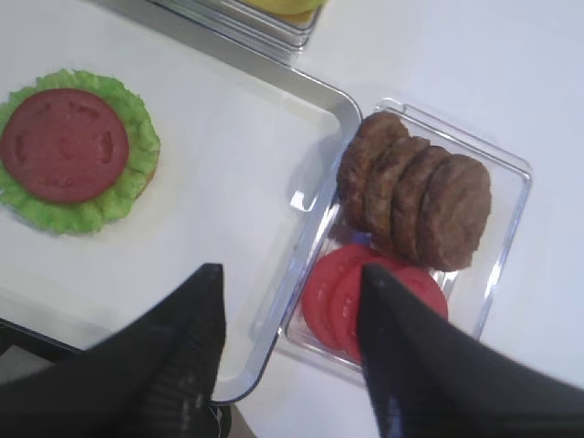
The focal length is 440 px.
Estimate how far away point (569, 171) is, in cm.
40.6
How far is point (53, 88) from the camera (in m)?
0.321
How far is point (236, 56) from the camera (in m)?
0.358
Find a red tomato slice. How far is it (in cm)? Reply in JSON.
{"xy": [329, 269], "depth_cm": 31.3}
